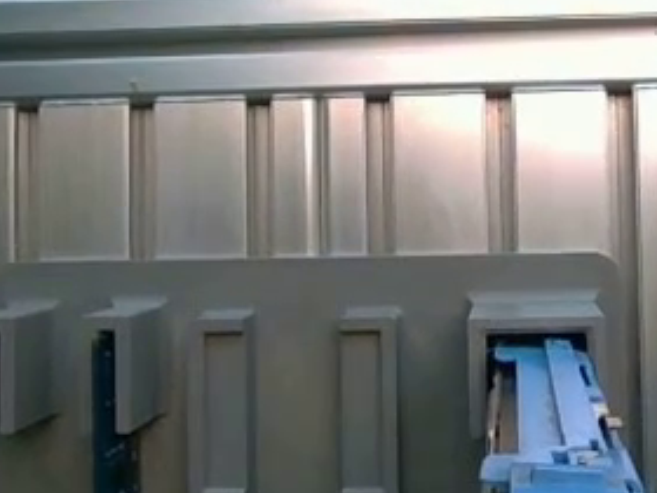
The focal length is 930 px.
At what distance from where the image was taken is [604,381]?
280 mm

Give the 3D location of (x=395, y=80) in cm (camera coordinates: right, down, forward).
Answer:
(2.2, -5.4, 29.9)

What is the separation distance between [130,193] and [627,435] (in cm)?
18.0

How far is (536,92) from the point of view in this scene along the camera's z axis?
0.956 feet

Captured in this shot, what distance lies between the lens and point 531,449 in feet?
0.572

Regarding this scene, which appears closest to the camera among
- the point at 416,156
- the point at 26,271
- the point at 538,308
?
the point at 538,308

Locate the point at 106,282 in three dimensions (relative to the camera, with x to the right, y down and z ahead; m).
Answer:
(-0.069, 0.011, 0.315)

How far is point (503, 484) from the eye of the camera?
15.0 centimetres

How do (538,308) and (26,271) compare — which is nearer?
(538,308)

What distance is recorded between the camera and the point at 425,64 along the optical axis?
0.297 meters

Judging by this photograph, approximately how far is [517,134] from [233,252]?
0.326ft

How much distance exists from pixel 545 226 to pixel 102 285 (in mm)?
143

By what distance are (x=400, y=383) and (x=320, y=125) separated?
3.39 inches

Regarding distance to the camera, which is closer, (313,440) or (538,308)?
(538,308)

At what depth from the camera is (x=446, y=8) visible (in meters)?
0.292

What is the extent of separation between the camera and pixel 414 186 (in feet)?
0.987

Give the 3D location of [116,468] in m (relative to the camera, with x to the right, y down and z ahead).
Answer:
(-0.062, 0.065, 0.300)

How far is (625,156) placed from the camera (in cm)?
29.0

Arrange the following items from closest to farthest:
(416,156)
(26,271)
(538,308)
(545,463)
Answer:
(545,463) → (538,308) → (416,156) → (26,271)

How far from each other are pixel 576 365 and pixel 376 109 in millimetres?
116

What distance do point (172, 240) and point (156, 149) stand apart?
0.030 metres

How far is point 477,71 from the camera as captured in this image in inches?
11.56
